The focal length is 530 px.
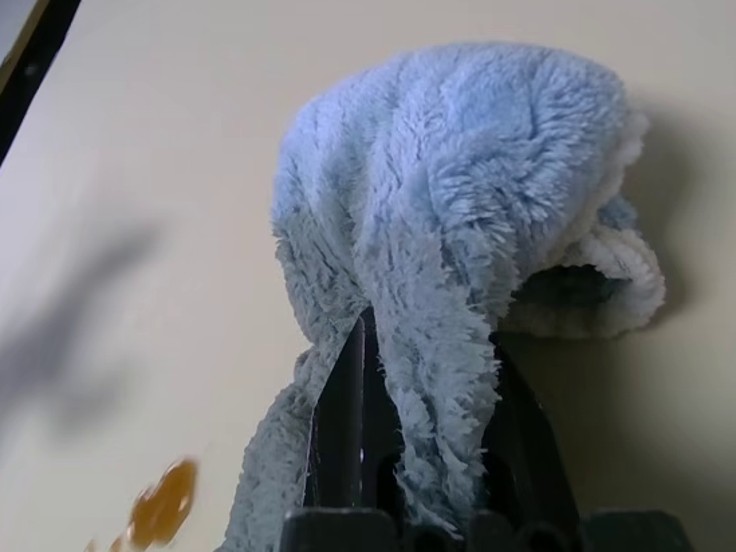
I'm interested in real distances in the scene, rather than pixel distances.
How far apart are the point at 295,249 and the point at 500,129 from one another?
0.164ft

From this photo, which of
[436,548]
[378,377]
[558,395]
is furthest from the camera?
[558,395]

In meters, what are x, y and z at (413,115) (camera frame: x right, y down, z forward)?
(0.009, -0.032, 0.104)

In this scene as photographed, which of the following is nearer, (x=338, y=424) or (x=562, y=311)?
(x=338, y=424)

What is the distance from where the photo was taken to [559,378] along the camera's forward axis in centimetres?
12.1

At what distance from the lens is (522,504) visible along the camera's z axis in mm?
68

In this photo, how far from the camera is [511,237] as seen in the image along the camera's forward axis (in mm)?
89

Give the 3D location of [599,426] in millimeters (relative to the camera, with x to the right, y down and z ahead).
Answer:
(50, 32, 111)

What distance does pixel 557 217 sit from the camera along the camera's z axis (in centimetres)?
9.0

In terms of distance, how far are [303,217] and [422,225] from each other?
3.3 cm

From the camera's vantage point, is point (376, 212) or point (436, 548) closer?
point (436, 548)

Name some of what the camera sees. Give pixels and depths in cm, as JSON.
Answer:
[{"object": "rag", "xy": [455, 216], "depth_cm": 9.0}]

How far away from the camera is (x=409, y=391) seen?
80 mm

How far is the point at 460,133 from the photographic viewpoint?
9.7 cm

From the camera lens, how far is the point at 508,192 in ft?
0.298

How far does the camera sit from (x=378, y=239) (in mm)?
97

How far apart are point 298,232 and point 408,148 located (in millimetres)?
31
